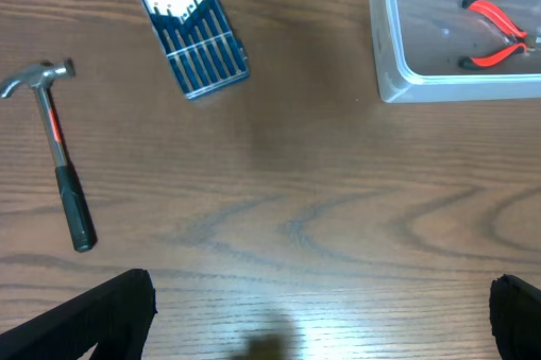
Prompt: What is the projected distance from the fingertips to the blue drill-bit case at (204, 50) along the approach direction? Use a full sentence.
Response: The forward distance from the fingertips along the approach axis to the blue drill-bit case at (204, 50) is 11.5 in.

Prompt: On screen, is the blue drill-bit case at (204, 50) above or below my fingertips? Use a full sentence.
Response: The blue drill-bit case at (204, 50) appears above the fingertips in the camera image.

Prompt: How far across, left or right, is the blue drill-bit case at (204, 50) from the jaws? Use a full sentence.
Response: The arm's lateral step to align the jaws with the blue drill-bit case at (204, 50) is 4.7 in left.

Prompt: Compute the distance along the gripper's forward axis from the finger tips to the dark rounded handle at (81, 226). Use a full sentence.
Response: To be level with the dark rounded handle at (81, 226), the gripper must still advance 7.4 in.

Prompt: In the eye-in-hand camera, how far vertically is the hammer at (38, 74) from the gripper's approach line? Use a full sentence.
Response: Seen from the wrist camera, the hammer at (38, 74) sits off the gripper axis vertically, at 0.4 in up.

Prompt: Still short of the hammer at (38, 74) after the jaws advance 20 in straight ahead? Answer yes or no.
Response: No

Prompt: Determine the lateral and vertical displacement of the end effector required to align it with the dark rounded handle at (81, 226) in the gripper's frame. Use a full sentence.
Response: To center the dark rounded handle at (81, 226) on the tool axis, the gripper moves 8.8 in left and 4.5 in down.

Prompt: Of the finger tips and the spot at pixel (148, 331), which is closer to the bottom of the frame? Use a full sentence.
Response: The spot at pixel (148, 331) is nearer the bottom of the frame than the finger tips.

